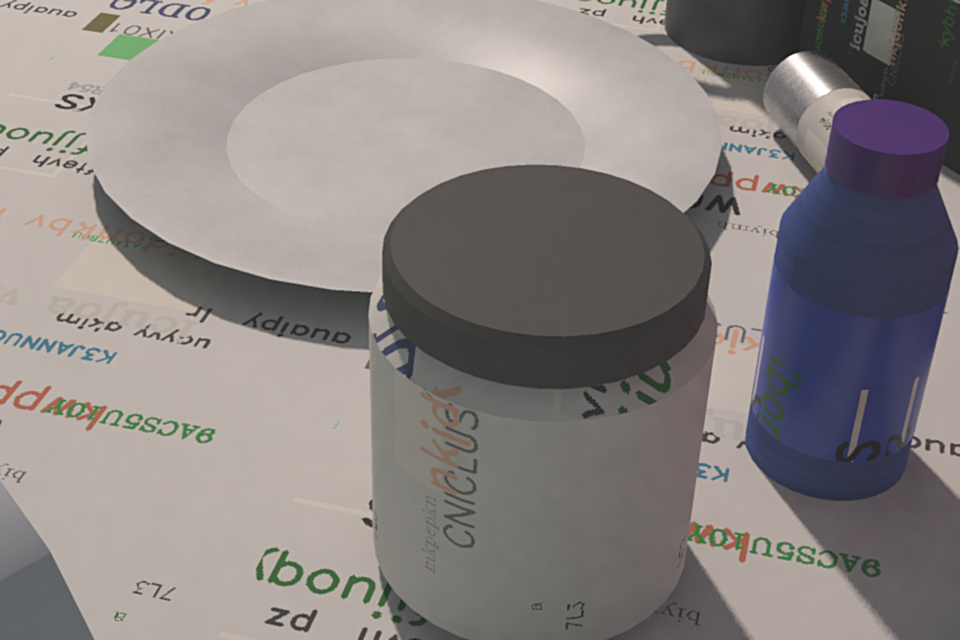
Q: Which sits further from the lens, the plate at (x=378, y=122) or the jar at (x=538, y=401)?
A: the plate
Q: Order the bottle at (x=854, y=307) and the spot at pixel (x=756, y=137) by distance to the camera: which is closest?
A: the bottle at (x=854, y=307)
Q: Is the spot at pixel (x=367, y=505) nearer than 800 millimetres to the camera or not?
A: yes
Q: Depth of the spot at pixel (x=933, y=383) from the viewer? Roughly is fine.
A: approximately 500 millimetres
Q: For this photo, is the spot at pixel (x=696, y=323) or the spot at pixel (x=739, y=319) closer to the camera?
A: the spot at pixel (x=696, y=323)
